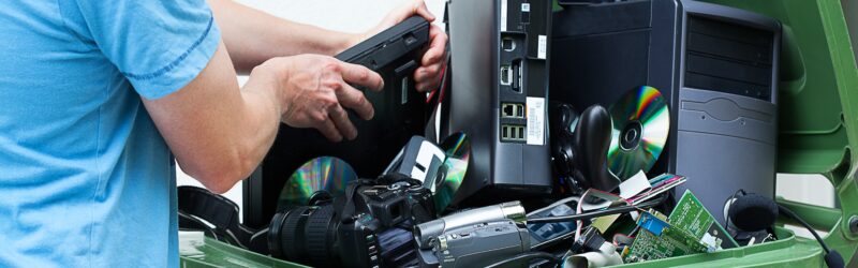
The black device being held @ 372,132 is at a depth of 1.80 metres.
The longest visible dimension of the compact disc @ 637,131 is 0.12 metres.
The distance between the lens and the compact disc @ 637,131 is 1.76 metres.
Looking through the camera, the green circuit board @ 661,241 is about 1.57 metres away.
